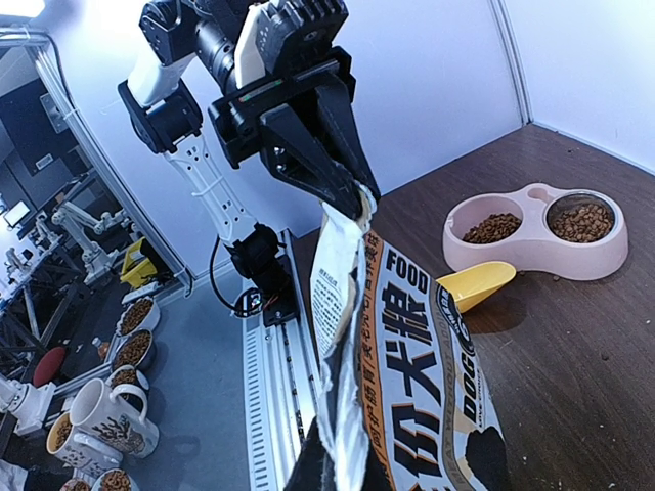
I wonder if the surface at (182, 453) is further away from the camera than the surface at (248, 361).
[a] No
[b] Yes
[a] No
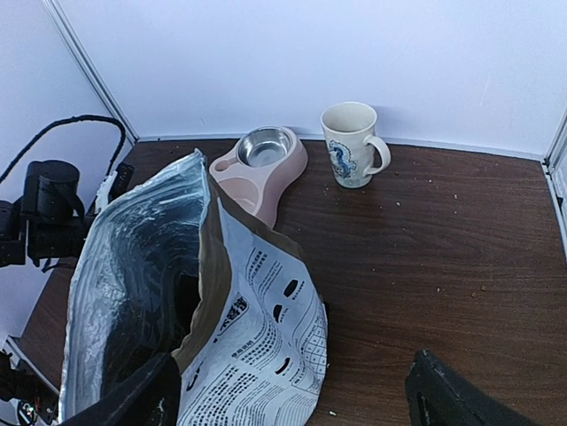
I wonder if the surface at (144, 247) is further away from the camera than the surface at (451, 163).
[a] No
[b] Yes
[a] No
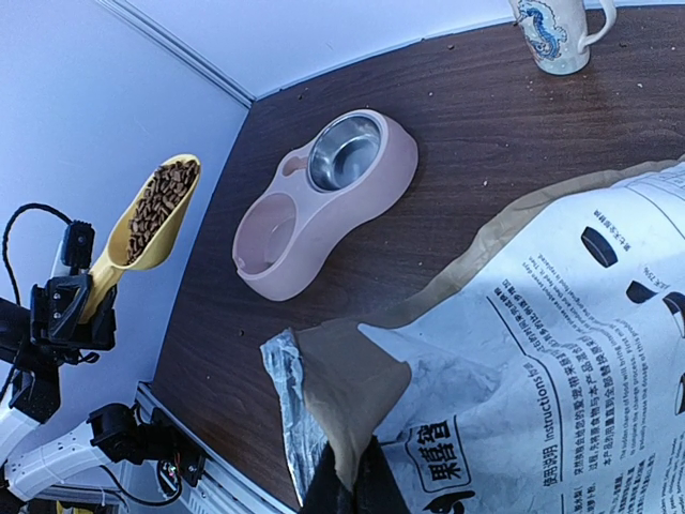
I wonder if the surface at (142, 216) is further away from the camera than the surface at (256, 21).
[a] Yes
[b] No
[b] No
